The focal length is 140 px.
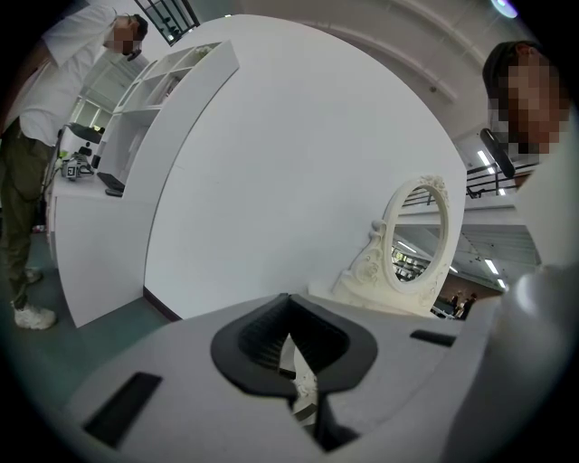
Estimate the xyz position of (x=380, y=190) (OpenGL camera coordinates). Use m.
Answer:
(0.481, 0.200, -0.620)

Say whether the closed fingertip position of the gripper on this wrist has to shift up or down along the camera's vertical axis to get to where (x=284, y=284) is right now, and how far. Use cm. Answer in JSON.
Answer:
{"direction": "down", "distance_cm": 22.9}

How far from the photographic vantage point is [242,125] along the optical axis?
0.61m

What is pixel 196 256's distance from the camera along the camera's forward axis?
0.66m

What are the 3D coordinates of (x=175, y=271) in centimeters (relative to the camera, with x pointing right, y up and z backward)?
(-68.9, -26.4, -66.3)

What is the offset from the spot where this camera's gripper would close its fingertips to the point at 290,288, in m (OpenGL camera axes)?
(0.003, -0.254, -0.543)

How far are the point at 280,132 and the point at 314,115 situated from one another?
0.22m

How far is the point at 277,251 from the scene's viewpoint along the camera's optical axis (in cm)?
64.8

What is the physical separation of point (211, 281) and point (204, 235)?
0.841 ft

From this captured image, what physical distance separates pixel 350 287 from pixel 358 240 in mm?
236

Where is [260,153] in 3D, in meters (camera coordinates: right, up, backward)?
(-0.143, 0.379, -0.626)

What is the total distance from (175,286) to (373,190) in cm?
127.3

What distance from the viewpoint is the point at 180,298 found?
0.66 meters

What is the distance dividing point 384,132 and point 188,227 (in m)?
1.24

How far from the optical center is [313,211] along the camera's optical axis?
25.06 inches

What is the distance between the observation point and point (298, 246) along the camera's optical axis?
0.65m

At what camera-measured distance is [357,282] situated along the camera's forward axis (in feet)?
1.96

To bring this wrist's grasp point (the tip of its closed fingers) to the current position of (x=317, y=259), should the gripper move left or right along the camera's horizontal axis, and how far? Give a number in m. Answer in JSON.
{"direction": "right", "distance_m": 0.136}

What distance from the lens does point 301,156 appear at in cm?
62.2

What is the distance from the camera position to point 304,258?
2.122 ft

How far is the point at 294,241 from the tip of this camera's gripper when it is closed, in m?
0.54

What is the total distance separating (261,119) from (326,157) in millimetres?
410
